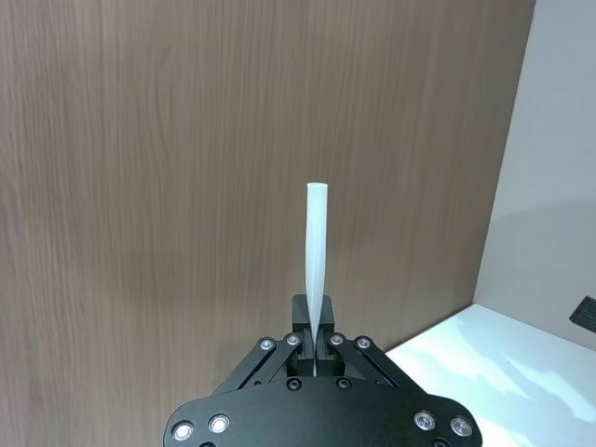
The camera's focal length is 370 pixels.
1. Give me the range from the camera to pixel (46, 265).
24.9 cm.
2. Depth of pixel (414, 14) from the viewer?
43.3 cm.
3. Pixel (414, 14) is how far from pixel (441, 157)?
20.7 cm.
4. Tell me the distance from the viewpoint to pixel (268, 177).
35.4 cm.
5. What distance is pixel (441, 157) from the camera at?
55.3 cm.
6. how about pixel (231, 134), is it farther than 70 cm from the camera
No.
